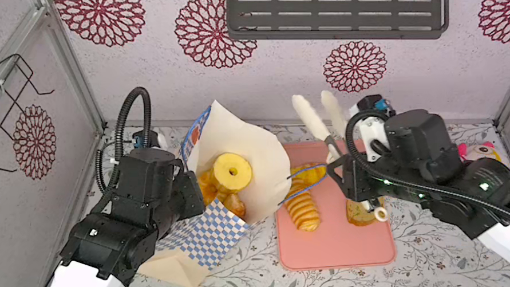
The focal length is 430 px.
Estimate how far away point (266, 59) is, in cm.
112.7
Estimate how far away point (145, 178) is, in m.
0.51
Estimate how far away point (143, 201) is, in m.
0.52
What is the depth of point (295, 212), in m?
1.00
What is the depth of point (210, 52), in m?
1.11
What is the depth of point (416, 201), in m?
0.54
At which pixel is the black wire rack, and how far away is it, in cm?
(3, 86), 80.1 cm
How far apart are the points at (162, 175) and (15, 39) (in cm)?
59.8
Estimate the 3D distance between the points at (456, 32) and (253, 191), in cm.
64.6
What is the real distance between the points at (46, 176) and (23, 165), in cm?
9.7
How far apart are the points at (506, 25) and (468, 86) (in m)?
0.19
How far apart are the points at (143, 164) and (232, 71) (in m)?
0.69
